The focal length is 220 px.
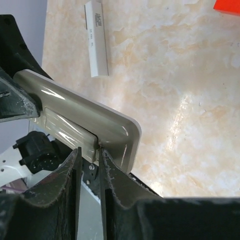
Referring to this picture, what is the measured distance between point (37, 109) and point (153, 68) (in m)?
0.26

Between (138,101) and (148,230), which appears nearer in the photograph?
(148,230)

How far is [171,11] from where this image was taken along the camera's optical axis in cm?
34.2

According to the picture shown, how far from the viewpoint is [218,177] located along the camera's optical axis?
12.60 inches

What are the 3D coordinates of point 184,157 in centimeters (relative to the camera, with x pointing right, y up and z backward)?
(10.0, -6.0, -35.4)

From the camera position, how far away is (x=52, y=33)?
23.63 inches

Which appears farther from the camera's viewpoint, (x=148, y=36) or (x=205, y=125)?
(x=148, y=36)

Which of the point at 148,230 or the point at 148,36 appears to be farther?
the point at 148,36

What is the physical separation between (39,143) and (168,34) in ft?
1.11

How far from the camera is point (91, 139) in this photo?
0.15 meters

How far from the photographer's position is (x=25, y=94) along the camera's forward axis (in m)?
0.17

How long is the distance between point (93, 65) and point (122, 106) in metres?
0.10

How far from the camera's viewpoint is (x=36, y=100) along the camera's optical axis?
173mm

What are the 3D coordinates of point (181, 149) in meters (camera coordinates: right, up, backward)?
(0.097, -0.047, -0.356)

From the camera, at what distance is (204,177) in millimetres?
334

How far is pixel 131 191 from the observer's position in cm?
7.8

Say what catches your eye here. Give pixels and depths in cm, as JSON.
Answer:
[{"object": "raised grey cover", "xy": [66, 129], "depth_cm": 16.2}, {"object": "slim white bar", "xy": [98, 40], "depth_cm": 43.7}]

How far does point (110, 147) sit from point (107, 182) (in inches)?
2.40
